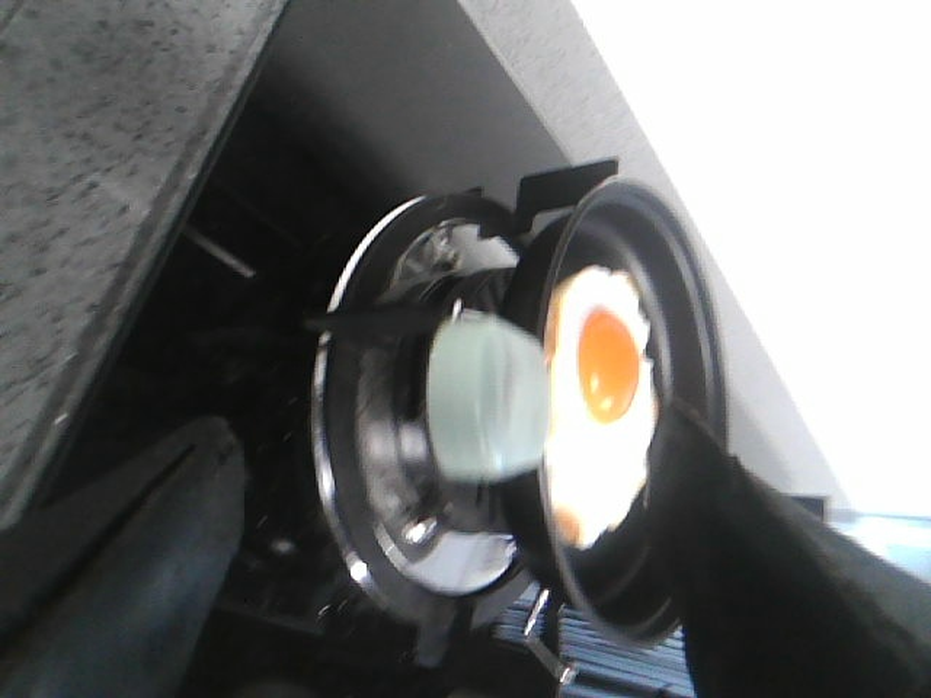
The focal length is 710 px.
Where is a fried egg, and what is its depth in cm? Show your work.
Pixel: (602, 396)
Edges: (600, 268), (600, 535)
Span in pixels = 535 - 268 = 267 px
True span: about 10.2 cm
Depth = focal length * true span / span in pixels = 710 * 10.2 / 267 = 27.1 cm
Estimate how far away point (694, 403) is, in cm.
33.5
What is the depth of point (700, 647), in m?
0.091
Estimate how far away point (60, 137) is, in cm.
19.0
